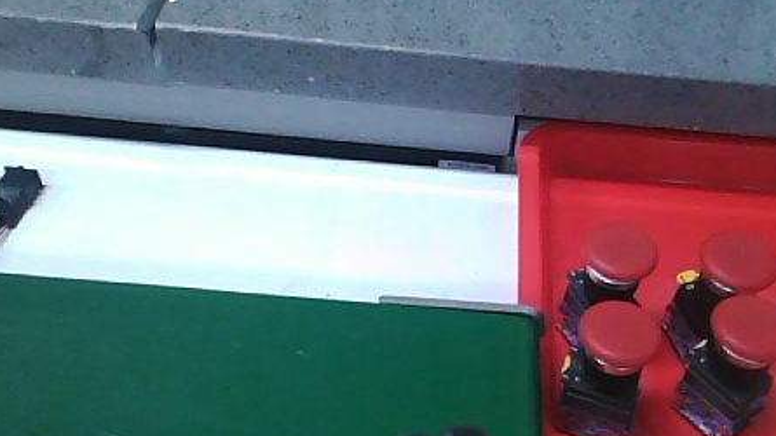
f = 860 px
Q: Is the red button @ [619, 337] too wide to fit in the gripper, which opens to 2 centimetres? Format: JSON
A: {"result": true}
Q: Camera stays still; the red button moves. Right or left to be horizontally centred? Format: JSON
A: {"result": "left"}
